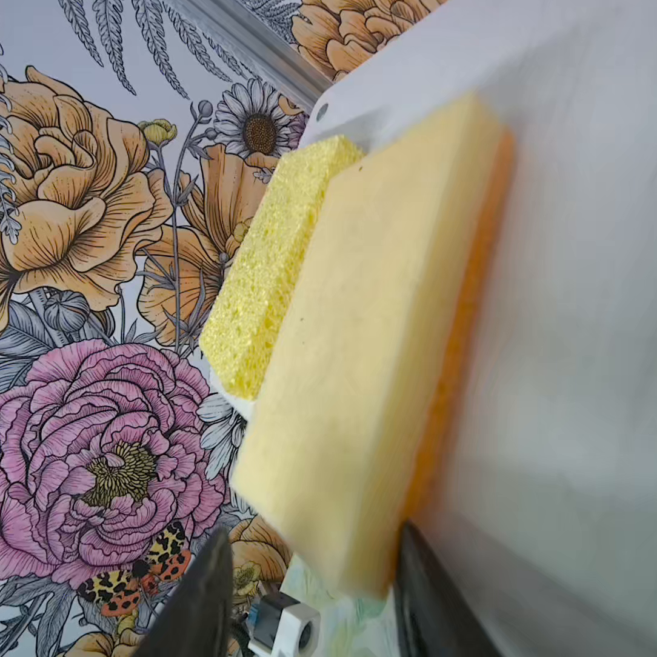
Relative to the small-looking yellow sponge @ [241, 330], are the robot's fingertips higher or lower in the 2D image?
Lower
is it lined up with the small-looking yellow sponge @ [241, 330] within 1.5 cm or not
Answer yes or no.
No
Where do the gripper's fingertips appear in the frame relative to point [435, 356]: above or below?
Below
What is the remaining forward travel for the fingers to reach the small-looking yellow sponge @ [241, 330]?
About 11.4 cm
